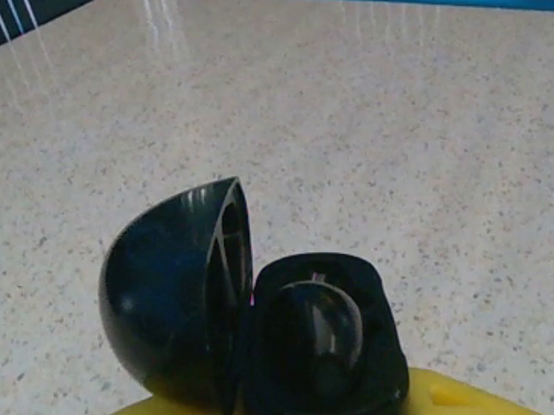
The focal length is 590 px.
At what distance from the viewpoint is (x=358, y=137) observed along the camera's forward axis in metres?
0.371

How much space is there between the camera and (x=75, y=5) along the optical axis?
2.219 feet

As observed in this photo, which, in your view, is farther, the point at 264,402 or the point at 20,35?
the point at 20,35

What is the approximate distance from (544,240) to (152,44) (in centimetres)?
40.2

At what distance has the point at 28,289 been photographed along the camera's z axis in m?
0.300

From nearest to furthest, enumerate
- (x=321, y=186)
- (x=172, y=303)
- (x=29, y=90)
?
(x=172, y=303)
(x=321, y=186)
(x=29, y=90)

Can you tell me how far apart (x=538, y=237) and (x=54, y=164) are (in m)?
0.298

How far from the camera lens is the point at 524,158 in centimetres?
32.7

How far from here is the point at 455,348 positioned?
23.3 cm

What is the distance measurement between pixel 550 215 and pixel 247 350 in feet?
0.838

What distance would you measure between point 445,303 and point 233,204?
0.185 metres

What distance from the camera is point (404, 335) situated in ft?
0.797

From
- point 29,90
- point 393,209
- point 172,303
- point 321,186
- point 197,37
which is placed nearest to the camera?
point 172,303

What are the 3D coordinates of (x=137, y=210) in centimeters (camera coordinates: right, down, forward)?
(-7.8, 0.1, 34.1)

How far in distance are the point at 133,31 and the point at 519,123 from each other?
39.1 centimetres

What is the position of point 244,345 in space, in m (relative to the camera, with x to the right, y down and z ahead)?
(-0.004, 0.017, 0.075)

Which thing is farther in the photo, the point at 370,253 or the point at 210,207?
the point at 370,253

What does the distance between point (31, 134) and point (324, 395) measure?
418 mm

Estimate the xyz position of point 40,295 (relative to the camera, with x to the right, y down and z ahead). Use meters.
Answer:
(-0.113, 0.042, 0.295)

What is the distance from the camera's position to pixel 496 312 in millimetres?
244

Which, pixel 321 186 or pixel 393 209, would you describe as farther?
pixel 321 186

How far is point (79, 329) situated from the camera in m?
0.274

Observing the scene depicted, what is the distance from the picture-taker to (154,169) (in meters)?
0.374
